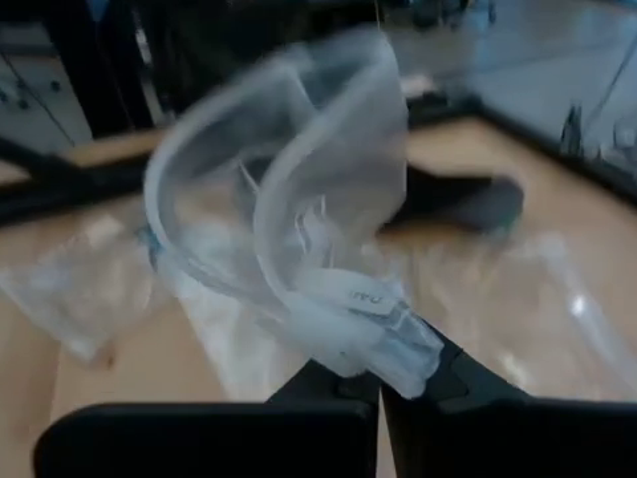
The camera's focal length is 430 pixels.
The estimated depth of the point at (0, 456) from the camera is 27 cm.
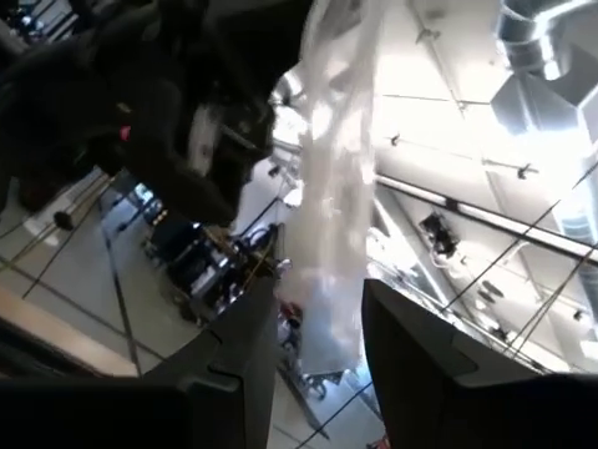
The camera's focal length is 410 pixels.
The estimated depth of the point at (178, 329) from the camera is 361 cm.
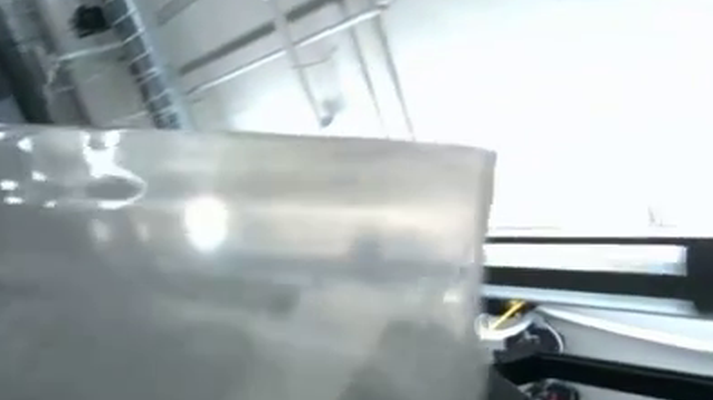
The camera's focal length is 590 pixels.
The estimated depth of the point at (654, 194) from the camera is 206 cm.
